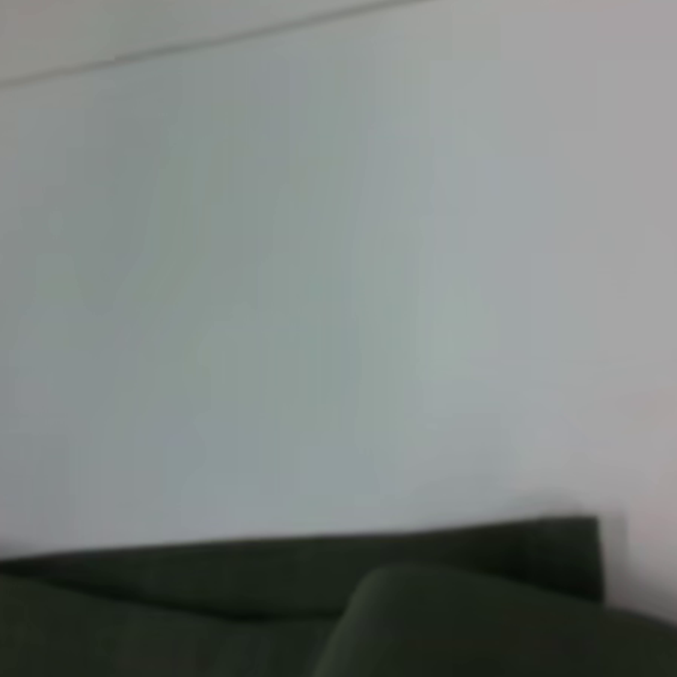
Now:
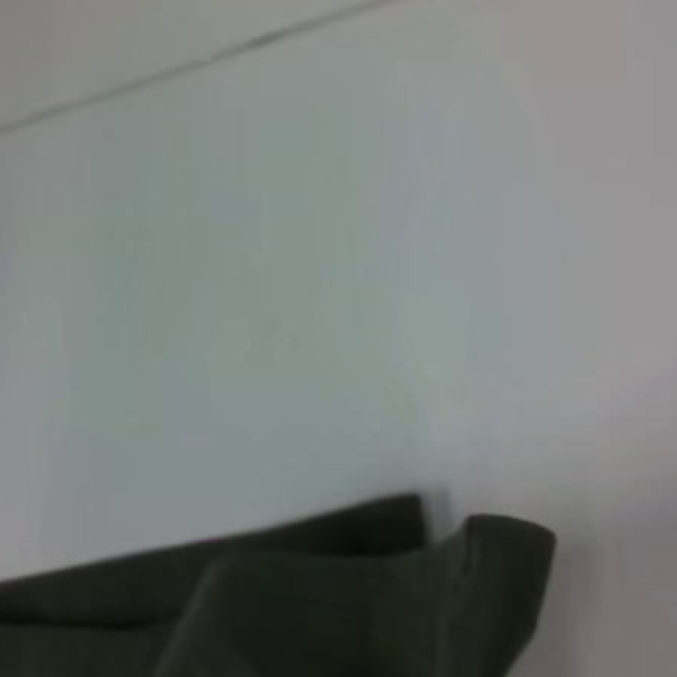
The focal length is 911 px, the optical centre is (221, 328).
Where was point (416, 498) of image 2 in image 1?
[594, 523]
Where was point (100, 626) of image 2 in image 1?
[205, 614]
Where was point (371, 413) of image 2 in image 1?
[536, 421]
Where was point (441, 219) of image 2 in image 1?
[633, 213]
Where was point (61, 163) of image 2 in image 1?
[182, 105]
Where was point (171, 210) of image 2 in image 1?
[308, 170]
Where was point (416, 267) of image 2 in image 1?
[601, 264]
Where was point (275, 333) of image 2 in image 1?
[424, 319]
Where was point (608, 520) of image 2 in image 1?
out of view
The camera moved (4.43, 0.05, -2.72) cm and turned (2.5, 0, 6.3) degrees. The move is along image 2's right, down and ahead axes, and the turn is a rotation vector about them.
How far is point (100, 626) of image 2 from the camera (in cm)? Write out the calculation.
In image 1: (205, 614)
Lens distortion: small
Corrected for the turn = (205, 614) rotated by (-2.5, 0, -6.3) degrees = (239, 658)
Parallax in x = 239 - 100 = 139 px
Pixels from centre = 239 - 221 = 18 px
Depth = (focal length * move right - pixels from centre * move ahead) / parallax = (911 * 4.43 - 18 * (-2.72)) / 139 = (4035.73 - (-48.96)) / 139 = 4084.69 / 139 = 29.4 cm
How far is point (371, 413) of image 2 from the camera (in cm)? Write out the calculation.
In image 1: (536, 421)
Lens distortion: small
Corrected for the turn = (536, 421) rotated by (-2.5, 0, -6.3) degrees = (548, 426)
Parallax in x = 548 - 371 = 177 px
Pixels from centre = 548 - 221 = 327 px
Depth = (focal length * move right - pixels from centre * move ahead) / parallax = (911 * 4.43 - 327 * (-2.72)) / 177 = (4035.73 - (-889.44)) / 177 = 4925.17 / 177 = 27.8 cm
